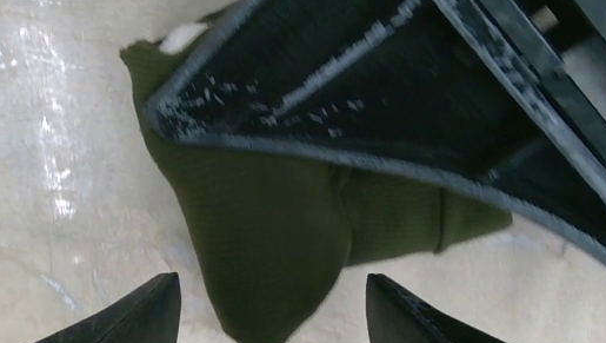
The segment joining the underwear at (x=280, y=219) and the point at (x=134, y=254) has a length of 6.1 cm.
From the look of it, the underwear at (x=280, y=219) is 15.2 cm from the camera.
The distance between the lens and the point at (x=101, y=76) is 15.8 cm.
